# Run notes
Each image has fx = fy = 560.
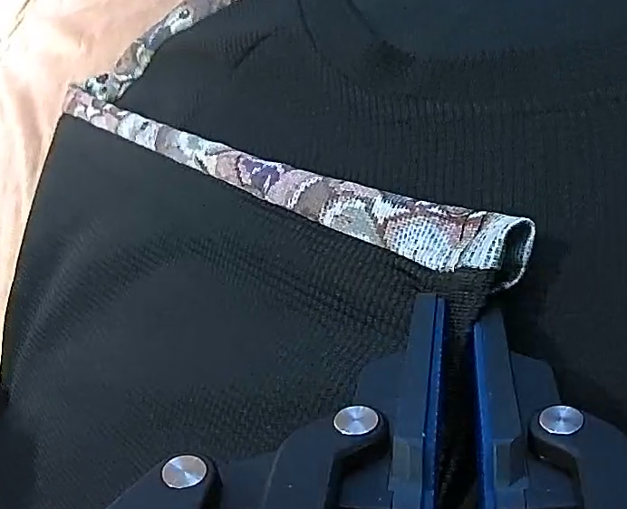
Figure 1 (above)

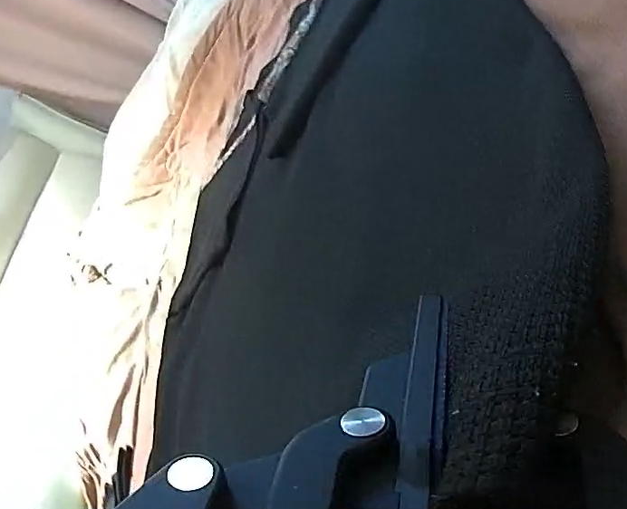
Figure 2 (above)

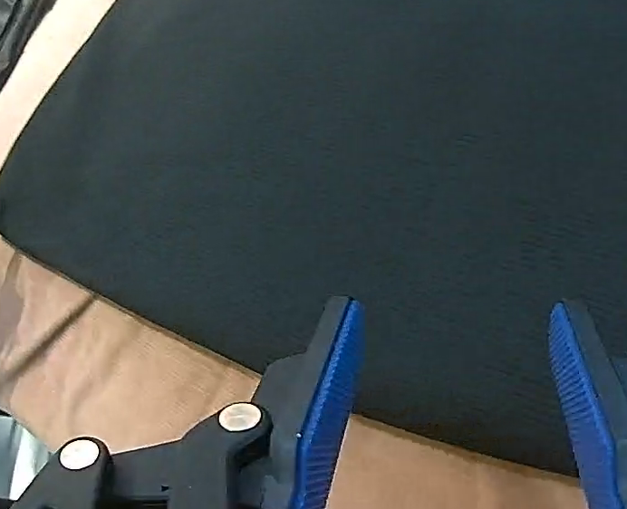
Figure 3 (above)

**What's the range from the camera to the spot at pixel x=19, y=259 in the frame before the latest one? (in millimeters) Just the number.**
1490

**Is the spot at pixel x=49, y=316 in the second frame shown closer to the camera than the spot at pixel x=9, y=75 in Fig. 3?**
No

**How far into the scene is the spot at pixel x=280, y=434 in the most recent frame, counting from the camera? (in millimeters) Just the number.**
85

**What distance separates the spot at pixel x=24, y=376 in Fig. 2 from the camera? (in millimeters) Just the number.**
1245

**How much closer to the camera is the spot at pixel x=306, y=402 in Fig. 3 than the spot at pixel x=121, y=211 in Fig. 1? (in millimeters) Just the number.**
119

